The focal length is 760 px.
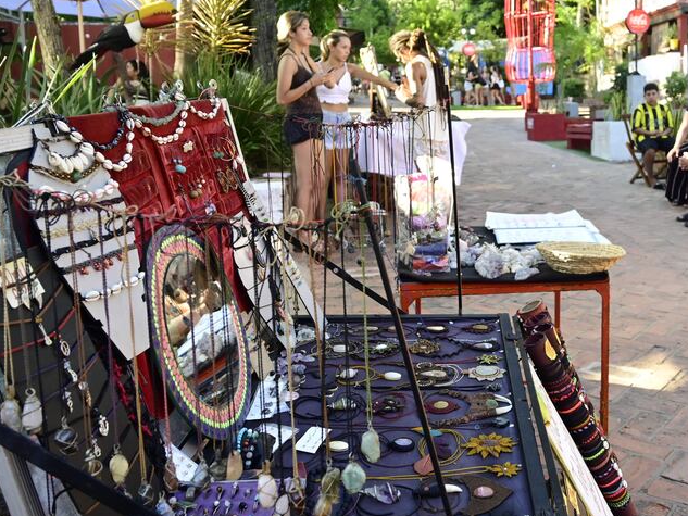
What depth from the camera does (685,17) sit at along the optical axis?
2589cm

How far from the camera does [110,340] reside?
1618 millimetres

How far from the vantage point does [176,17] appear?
4843 millimetres

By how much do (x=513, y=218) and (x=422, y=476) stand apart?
9.31 feet

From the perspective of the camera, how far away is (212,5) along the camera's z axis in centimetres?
651

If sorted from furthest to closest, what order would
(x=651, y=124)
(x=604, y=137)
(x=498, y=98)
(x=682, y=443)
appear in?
(x=498, y=98) > (x=604, y=137) > (x=651, y=124) > (x=682, y=443)

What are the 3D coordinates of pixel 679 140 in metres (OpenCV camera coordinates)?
(3.70, -1.29, 8.31)

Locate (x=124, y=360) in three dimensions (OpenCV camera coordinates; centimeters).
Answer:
(-51, 24, 177)

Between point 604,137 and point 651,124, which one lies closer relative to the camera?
point 651,124

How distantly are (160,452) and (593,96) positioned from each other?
84.6 feet

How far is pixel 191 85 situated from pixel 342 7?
19.5 feet

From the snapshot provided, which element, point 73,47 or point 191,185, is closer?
point 191,185

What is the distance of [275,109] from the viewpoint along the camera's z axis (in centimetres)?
683

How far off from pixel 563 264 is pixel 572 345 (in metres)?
1.29

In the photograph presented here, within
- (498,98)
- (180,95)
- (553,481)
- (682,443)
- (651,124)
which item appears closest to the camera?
(553,481)

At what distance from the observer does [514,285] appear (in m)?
3.30

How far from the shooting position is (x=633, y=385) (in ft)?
12.6

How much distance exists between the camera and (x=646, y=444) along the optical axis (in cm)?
324

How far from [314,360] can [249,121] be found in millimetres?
4387

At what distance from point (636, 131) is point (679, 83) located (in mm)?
7967

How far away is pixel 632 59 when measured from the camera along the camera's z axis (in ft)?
94.5

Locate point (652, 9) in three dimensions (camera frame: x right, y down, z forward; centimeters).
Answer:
(1102, -889, 2692)

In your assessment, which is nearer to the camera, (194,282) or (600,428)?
(194,282)
